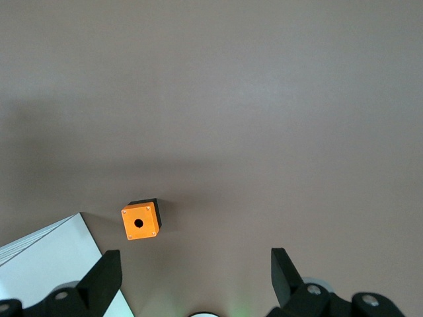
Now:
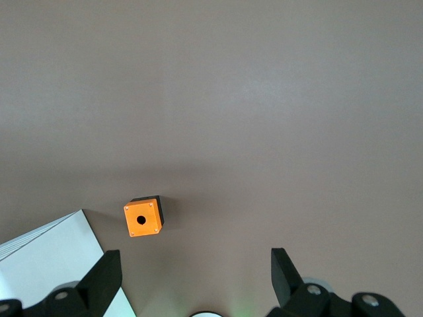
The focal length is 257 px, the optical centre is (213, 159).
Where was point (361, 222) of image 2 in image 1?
[356, 224]
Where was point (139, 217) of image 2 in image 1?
[136, 220]
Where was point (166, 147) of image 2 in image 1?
[163, 150]
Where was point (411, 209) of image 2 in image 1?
[405, 210]
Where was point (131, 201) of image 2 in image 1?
[128, 204]
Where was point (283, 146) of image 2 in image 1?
[279, 149]
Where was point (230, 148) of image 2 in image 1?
[226, 151]
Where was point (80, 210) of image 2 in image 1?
[78, 213]
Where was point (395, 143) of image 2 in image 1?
[389, 146]
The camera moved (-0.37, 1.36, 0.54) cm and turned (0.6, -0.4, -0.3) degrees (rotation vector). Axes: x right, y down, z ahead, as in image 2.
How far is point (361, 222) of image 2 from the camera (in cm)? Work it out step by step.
Match in image 1: (356, 224)
Lens distortion: small
Corrected for the turn = (356, 224) rotated by (-0.6, 0.4, 0.3) degrees = (358, 228)
Shift in y = 228 − 222 = 6 px, too small to triangulate
Depth by eye ≈ 64.8 cm
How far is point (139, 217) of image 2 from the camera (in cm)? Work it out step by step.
Match in image 1: (136, 220)
Lens distortion: small
Corrected for the turn = (136, 220) rotated by (-0.6, 0.4, 0.3) degrees = (137, 222)
Shift in y = 222 − 217 = 5 px, too small to triangulate
Depth by eye ≈ 61.3 cm
